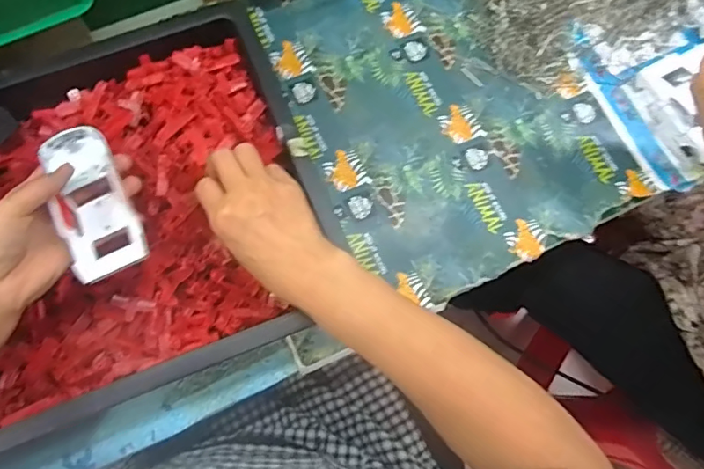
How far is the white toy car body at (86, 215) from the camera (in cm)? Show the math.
Endpoints: (61, 131), (117, 272)
Real size ≈ 12.6 cm
Size in the image = sqrt((117 - 61)^2 + (272 - 131)^2) = 152 px
Focal length ≈ 500 px
Depth = focal length * real size / size in the image = 500 * 12.6 / 152 = 41.4 cm
